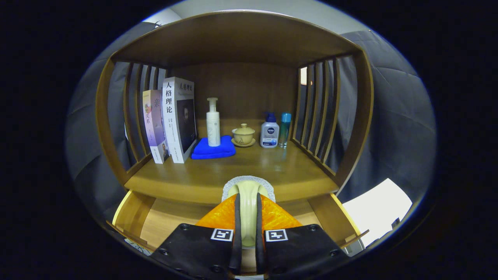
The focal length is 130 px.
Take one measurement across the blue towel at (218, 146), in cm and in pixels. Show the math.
Actual span: about 12.1 cm
Edge pixels: (193, 149), (234, 145)
Span in pixels = sqrt((234 - 193)^2 + (149 - 145)^2) = 41 px
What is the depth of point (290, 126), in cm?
50.5
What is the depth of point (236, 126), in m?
0.482
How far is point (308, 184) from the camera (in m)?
0.252
